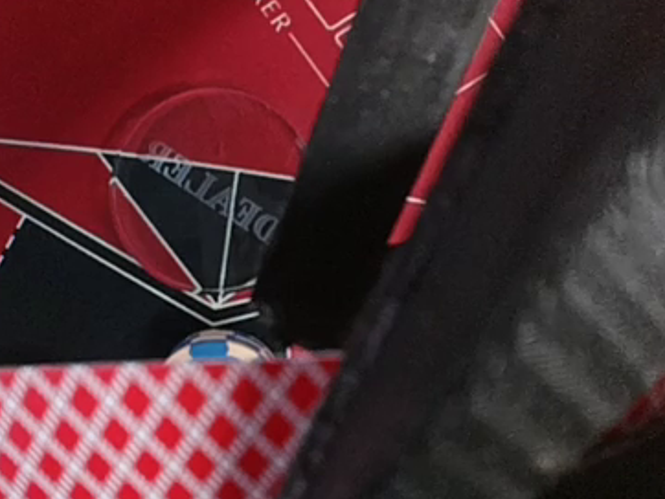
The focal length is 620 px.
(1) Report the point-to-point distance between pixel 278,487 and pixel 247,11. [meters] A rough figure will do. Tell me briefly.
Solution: About 0.16 meters apart.
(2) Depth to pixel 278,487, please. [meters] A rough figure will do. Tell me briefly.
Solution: Pixel 278,487 sits about 0.04 meters away.
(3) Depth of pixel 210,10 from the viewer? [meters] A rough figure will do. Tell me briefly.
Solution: Its depth is about 0.17 meters.
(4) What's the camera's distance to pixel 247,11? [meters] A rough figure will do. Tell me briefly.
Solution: About 0.17 meters.
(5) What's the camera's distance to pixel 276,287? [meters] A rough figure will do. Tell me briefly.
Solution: 0.07 meters, roughly.
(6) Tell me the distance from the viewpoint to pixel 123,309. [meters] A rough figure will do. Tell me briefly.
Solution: Roughly 0.19 meters.
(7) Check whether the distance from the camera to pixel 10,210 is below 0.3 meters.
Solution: yes
